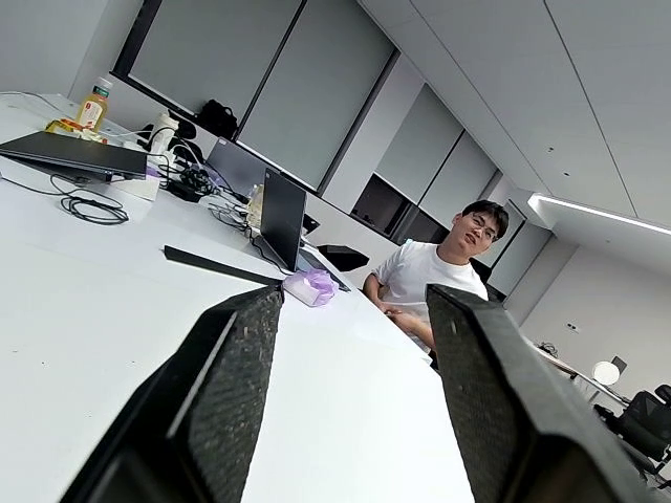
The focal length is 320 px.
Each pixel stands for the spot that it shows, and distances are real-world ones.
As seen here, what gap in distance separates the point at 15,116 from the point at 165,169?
1.302 feet

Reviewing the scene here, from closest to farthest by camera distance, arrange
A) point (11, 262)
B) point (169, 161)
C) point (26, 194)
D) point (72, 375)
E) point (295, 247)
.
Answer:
1. point (72, 375)
2. point (11, 262)
3. point (26, 194)
4. point (295, 247)
5. point (169, 161)

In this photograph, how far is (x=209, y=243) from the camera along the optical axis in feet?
2.45

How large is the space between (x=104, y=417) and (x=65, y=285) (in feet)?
0.63

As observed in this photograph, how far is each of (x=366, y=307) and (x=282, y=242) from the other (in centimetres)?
33.4

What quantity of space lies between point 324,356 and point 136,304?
284 millimetres

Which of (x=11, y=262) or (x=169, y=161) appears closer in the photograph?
(x=11, y=262)

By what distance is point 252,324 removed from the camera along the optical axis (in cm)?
7.7

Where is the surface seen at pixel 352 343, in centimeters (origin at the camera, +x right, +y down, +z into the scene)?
(1.2, 15.0, 67.0)

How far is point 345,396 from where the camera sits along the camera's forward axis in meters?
0.46

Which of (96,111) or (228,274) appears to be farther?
(96,111)

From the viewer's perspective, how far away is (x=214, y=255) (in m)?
0.69

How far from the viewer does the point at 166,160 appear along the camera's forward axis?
1177 mm

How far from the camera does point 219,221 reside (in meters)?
0.98

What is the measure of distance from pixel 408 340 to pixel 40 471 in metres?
0.85

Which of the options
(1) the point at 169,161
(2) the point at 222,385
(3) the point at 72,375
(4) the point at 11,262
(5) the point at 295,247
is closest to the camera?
(2) the point at 222,385

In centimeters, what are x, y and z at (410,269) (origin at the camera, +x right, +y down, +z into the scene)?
(25.0, -1.0, 125.3)

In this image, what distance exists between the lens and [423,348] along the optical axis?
110.9 centimetres

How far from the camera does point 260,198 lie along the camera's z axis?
1.16 m

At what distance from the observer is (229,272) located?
64.2 cm

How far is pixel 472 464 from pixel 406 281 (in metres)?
1.20

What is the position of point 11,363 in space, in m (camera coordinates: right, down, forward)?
(-0.255, 0.069, 0.237)
